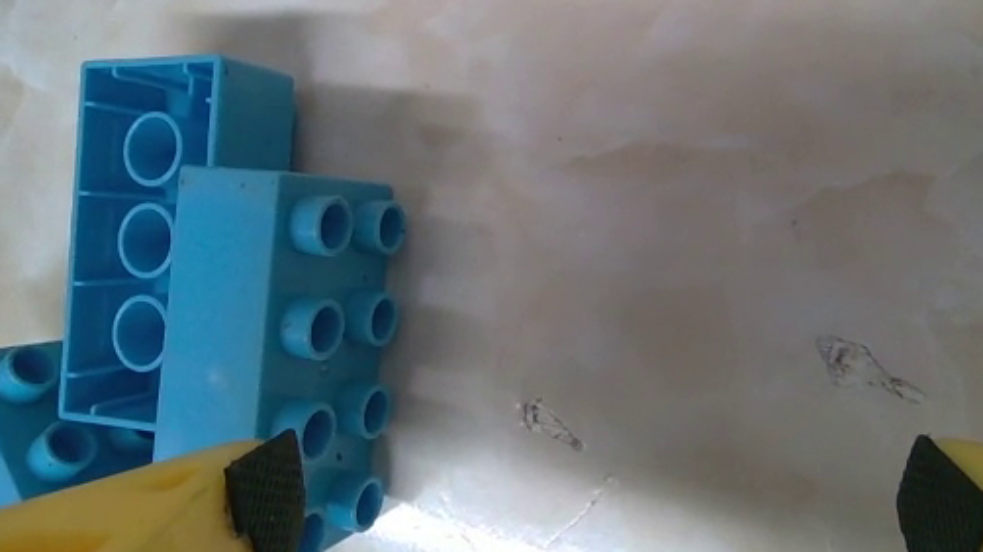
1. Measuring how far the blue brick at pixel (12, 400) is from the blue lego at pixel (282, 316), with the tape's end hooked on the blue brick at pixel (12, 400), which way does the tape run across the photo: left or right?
right
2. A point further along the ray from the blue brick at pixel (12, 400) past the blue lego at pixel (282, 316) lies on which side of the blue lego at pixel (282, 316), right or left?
right
